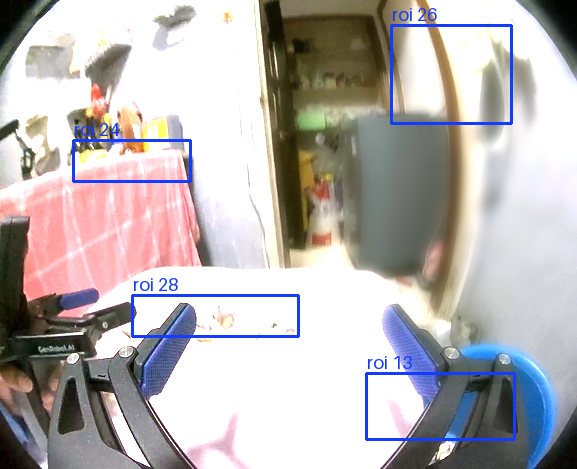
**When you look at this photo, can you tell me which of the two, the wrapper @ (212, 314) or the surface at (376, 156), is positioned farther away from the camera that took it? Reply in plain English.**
the surface at (376, 156)

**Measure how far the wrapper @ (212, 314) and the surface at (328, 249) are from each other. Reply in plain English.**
Best guess: 139.0 cm.

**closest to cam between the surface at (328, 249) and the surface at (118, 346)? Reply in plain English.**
It looks like the surface at (118, 346) is nearer.

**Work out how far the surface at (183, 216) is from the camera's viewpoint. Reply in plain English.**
Looks like 58.6 cm.

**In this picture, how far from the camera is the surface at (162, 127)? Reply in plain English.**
I'd say 53.2 cm.

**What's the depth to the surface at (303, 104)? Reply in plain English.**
I'd estimate 159.2 cm.

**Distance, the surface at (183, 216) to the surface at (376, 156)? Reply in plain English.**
I get 81.3 cm.

